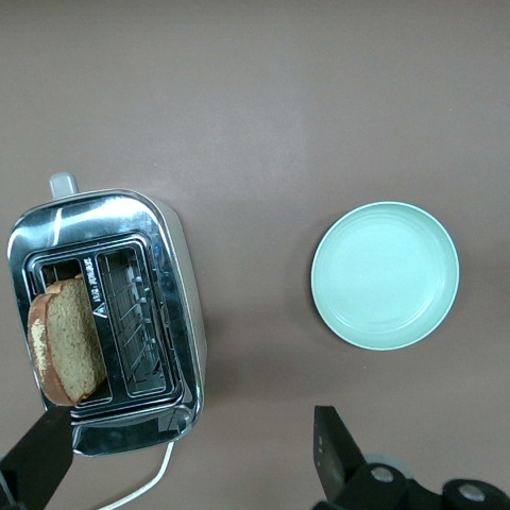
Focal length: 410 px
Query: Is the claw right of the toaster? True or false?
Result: True
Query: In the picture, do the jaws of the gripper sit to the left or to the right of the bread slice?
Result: Right
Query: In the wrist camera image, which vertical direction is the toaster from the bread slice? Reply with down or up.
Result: Up
